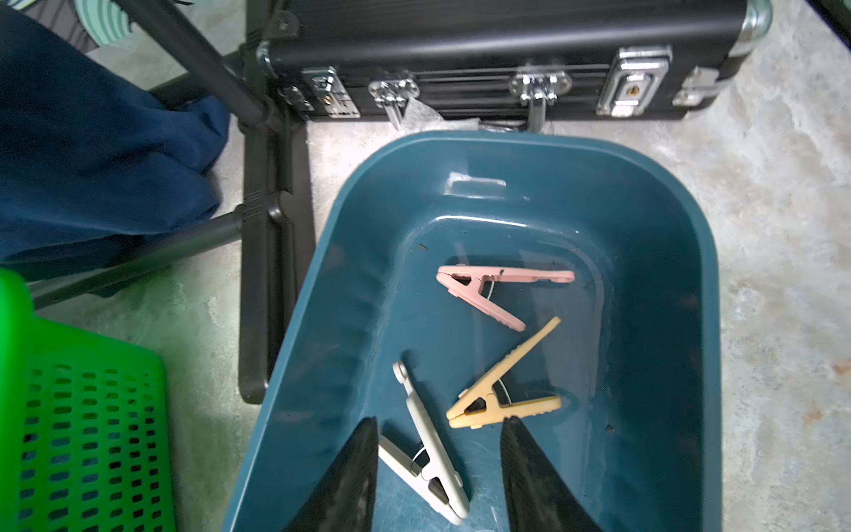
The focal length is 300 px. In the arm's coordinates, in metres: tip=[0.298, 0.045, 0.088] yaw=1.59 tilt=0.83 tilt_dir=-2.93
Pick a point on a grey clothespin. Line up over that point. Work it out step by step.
Grey clothespin: pixel (428, 446)
Where the gripper would land: (462, 410)
Gap right in the picture: about -0.018 m
Gap up in the picture: about -0.017 m
Picture right, in the arm's axes = (cos(yaw), sin(yaw)) = (cos(1.59), sin(1.59)) = (-0.019, 1.000)
Picture up, in the arm's axes = (-sin(yaw), cos(yaw)) = (-1.000, -0.019)
Move = gap right * picture right + gap up * picture up = -0.018 * (-0.019, 1.000) + (-0.017) * (-1.000, -0.019) = (0.017, -0.018) m
New position = tip + move = (0.298, 0.045) + (0.017, -0.018) = (0.315, 0.027) m
Length of the move = sqrt(0.017^2 + (-0.018)^2) = 0.025 m
Lined up before the move (within 0.02 m)? 0.025 >= 0.02, so no
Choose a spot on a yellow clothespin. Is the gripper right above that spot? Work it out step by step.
Yellow clothespin: pixel (486, 385)
Where the gripper would land: (462, 410)
Gap right in the picture: about 0.013 m
Gap up in the picture: about 0.012 m
Picture right, in the arm's axes = (cos(yaw), sin(yaw)) = (cos(1.59), sin(1.59)) = (-0.019, 1.000)
Picture up, in the arm's axes = (-sin(yaw), cos(yaw)) = (-1.000, -0.019)
Move = gap right * picture right + gap up * picture up = 0.013 * (-0.019, 1.000) + 0.012 * (-1.000, -0.019) = (-0.012, 0.013) m
New position = tip + move = (0.298, 0.045) + (-0.012, 0.013) = (0.286, 0.058) m
Length of the move = sqrt((-0.012)^2 + 0.013^2) = 0.018 m
Lined up (within 0.02 m)? 0.018 < 0.02, so yes
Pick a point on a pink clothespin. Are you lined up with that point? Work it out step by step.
Pink clothespin: pixel (521, 275)
Where the gripper would land: (462, 410)
Gap right in the picture: about 0.036 m
Gap up in the picture: about 0.070 m
Picture right, in the arm's axes = (cos(yaw), sin(yaw)) = (cos(1.59), sin(1.59)) = (-0.019, 1.000)
Picture up, in the arm's axes = (-sin(yaw), cos(yaw)) = (-1.000, -0.019)
Move = gap right * picture right + gap up * picture up = 0.036 * (-0.019, 1.000) + 0.070 * (-1.000, -0.019) = (-0.071, 0.035) m
New position = tip + move = (0.298, 0.045) + (-0.071, 0.035) = (0.227, 0.080) m
Length of the move = sqrt((-0.071)^2 + 0.035^2) = 0.079 m
Lined up (within 0.02 m)? 0.079 >= 0.02, so no
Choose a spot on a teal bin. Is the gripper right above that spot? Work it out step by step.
Teal bin: pixel (667, 230)
Where the gripper would land: (462, 410)
Gap right in the picture: about 0.097 m
Gap up in the picture: about 0.075 m
Picture right, in the arm's axes = (cos(yaw), sin(yaw)) = (cos(1.59), sin(1.59)) = (-0.019, 1.000)
Picture up, in the arm's axes = (-sin(yaw), cos(yaw)) = (-1.000, -0.019)
Move = gap right * picture right + gap up * picture up = 0.097 * (-0.019, 1.000) + 0.075 * (-1.000, -0.019) = (-0.077, 0.096) m
New position = tip + move = (0.298, 0.045) + (-0.077, 0.096) = (0.221, 0.141) m
Length of the move = sqrt((-0.077)^2 + 0.096^2) = 0.123 m
Lined up (within 0.02 m)? 0.123 >= 0.02, so no
